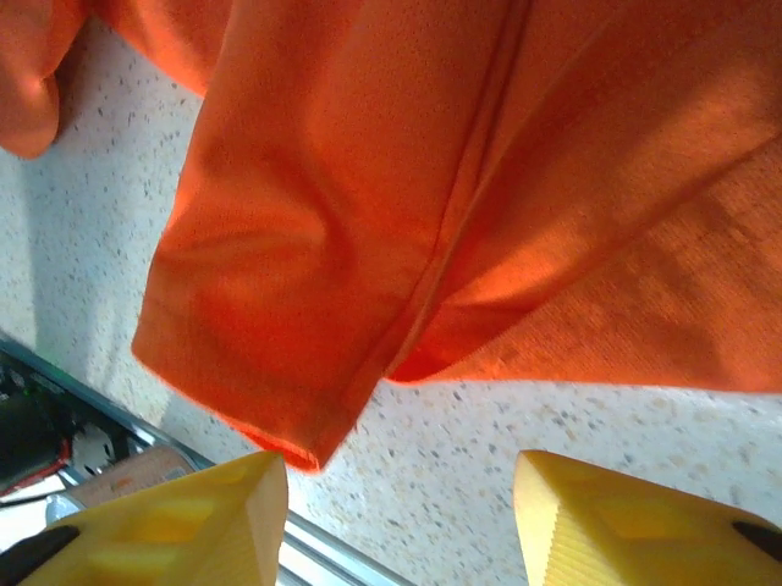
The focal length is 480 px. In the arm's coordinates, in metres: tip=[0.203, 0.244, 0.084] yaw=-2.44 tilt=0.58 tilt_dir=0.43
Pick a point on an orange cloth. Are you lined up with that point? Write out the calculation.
Orange cloth: at (433, 189)
Where the gripper would land: (496, 372)
Gap right in the image: about -0.025 m
Gap up in the image: about 0.049 m
Image right, in the arm's axes = (cos(yaw), sin(yaw)) = (cos(-2.44), sin(-2.44)) = (-0.764, -0.645)
Image up, in the arm's axes = (-sin(yaw), cos(yaw)) = (0.645, -0.764)
Move = gap right * image right + gap up * image up = -0.025 * (-0.764, -0.645) + 0.049 * (0.645, -0.764) = (0.051, -0.021) m
Goal = tip + move = (0.203, 0.244) + (0.051, -0.021) = (0.254, 0.223) m
Length of the move = sqrt(0.051^2 + (-0.021)^2) = 0.055 m
Lined up (within 0.02 m)? 0.055 >= 0.02, so no
